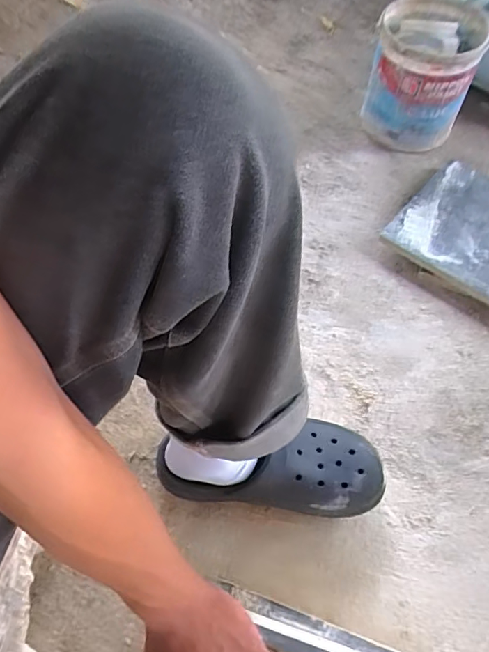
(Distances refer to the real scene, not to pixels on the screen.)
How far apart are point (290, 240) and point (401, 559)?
1.589ft

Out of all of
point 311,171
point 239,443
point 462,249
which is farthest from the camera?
point 311,171

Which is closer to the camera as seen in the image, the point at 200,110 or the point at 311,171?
the point at 200,110

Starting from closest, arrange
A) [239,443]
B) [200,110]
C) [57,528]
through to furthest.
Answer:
[200,110] < [57,528] < [239,443]

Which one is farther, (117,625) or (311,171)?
(311,171)

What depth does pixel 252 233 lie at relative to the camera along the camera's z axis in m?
0.224

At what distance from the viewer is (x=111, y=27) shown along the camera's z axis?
0.608ft

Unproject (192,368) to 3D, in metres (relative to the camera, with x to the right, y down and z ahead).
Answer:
(-0.032, 0.027, 0.302)

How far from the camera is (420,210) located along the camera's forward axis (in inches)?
33.62

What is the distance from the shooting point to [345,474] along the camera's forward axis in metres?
0.555

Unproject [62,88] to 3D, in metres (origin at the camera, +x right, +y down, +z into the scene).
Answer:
(-0.068, -0.089, 0.184)

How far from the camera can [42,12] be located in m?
1.169

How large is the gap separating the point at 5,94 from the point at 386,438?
23.50 inches

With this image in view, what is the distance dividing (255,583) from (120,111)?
54.2 centimetres

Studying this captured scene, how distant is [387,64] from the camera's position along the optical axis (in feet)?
2.915

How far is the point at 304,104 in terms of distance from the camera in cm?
107.3

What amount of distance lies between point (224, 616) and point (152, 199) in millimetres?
372

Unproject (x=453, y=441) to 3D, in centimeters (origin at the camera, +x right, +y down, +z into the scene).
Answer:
(29.0, 16.1, 66.6)

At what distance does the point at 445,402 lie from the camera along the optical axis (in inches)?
27.18

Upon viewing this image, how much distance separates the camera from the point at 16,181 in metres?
0.196

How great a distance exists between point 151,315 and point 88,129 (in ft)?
0.303

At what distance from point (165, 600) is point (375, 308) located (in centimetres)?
54.1

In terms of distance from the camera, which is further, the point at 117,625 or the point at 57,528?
the point at 117,625
